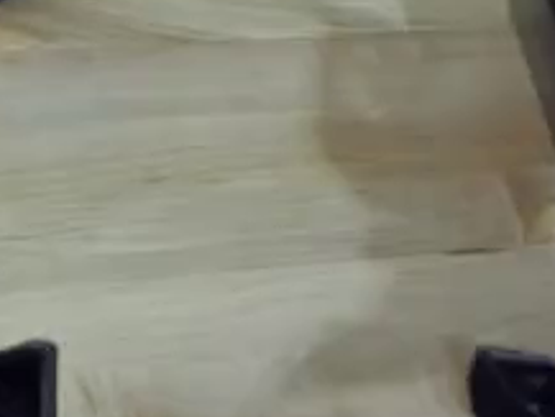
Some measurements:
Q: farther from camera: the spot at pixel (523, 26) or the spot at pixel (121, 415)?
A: The spot at pixel (523, 26).
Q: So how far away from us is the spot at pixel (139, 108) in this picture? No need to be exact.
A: Approx. 516mm.
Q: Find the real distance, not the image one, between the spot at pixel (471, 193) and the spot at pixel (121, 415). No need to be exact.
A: Approx. 238mm.
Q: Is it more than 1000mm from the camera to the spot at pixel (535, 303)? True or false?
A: False.
